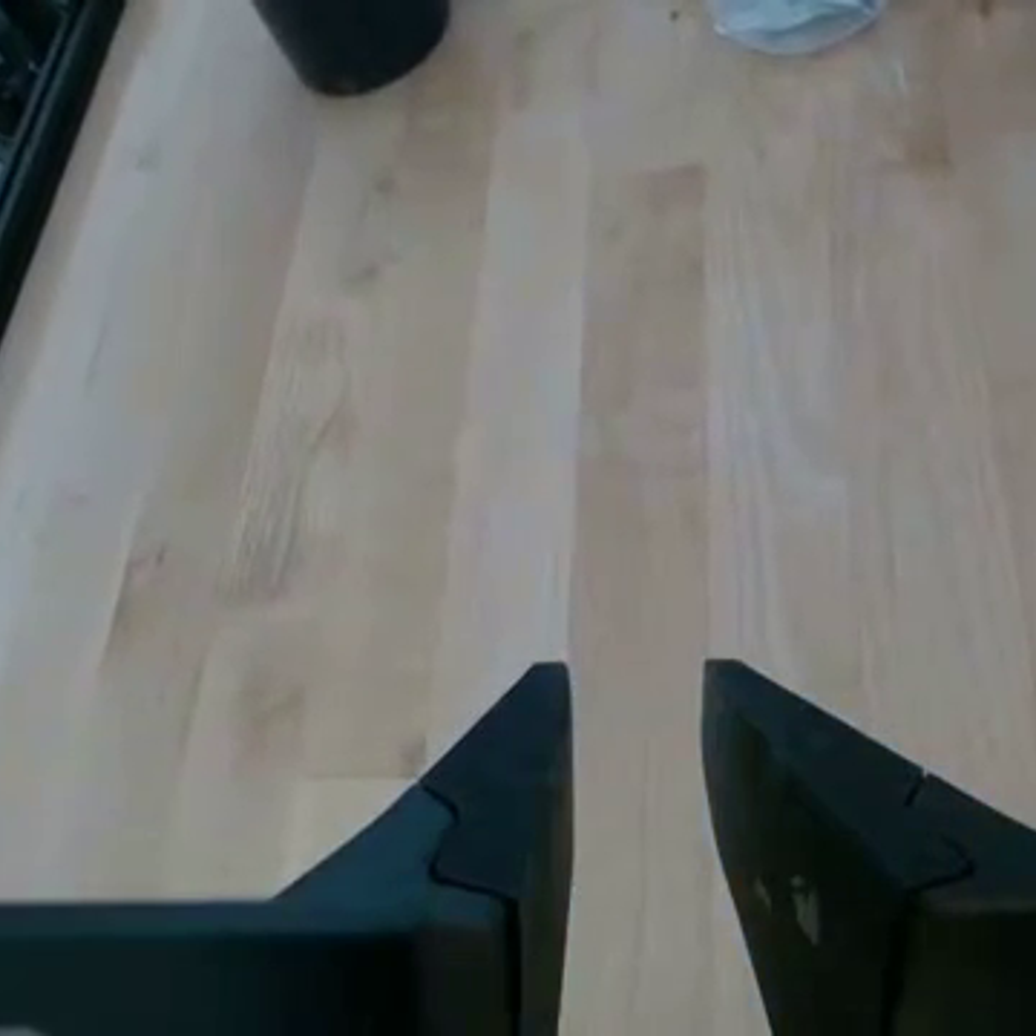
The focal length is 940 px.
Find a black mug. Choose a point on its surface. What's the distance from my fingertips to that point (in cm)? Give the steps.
Where the fingertips would meet: pixel (629, 691), depth: about 11.0 cm
Black mug: pixel (352, 41), depth: about 43.8 cm
Forward = object depth - fingertip depth = 43.8 - 11.0 = 32.8 cm
Right of the fingertips: about -10.0 cm
Down from the fingertips: about -24.9 cm
Straight-line distance = sqrt(forward^2 + right^2 + down^2) = sqrt(32.8^2 + (-10.0)^2 + (-24.9)^2) = 42.4 cm
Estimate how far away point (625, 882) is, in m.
0.279
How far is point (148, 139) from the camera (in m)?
0.498
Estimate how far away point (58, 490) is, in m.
0.410
